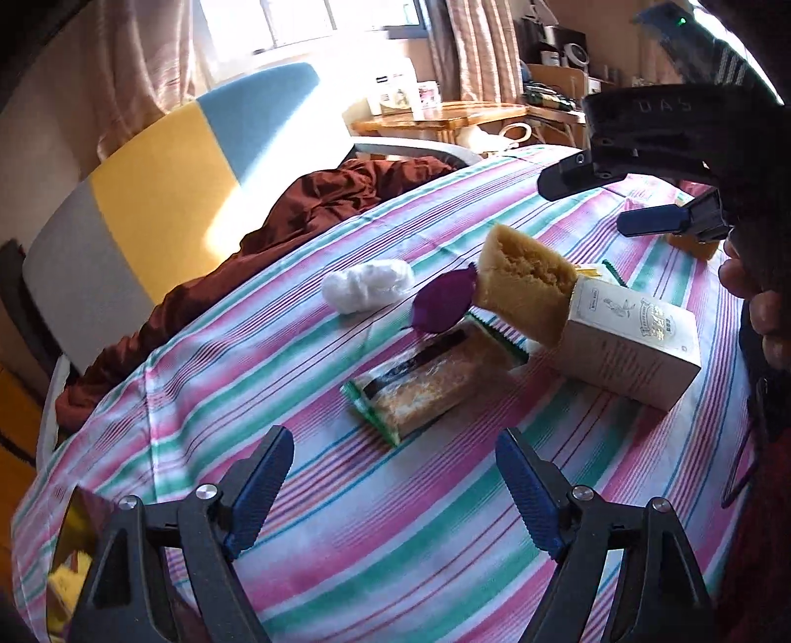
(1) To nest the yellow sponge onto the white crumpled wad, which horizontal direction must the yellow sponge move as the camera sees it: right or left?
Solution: left
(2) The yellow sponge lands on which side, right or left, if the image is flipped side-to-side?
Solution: left
